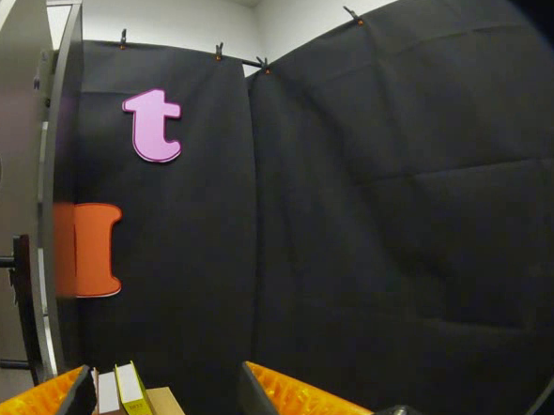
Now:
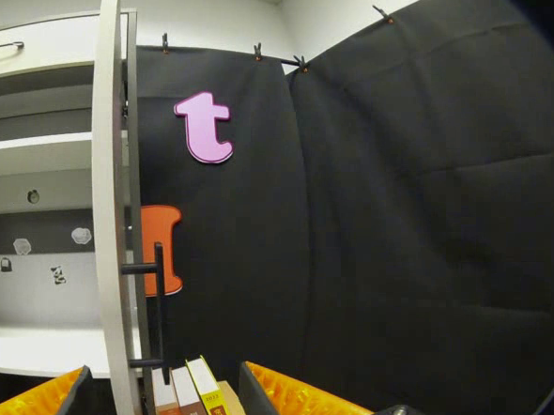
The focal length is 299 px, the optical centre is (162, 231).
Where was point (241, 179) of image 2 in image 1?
[188, 179]
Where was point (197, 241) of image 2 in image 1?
[137, 242]
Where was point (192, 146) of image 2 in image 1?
[138, 143]
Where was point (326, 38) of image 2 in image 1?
[294, 41]
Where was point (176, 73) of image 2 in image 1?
[129, 69]
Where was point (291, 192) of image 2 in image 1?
[240, 195]
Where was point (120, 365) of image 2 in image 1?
out of view
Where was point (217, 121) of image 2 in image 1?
[167, 119]
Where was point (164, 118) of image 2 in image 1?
[111, 114]
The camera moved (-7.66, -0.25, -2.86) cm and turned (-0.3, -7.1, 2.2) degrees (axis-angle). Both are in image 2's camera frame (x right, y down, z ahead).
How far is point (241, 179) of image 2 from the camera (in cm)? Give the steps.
Same point in image 1: (188, 179)
Lens distortion: too large to triangulate
Depth by eye ≈ 100.6 cm
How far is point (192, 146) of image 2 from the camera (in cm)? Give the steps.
Same point in image 1: (138, 143)
Lens distortion: too large to triangulate
Depth by eye ≈ 98.9 cm
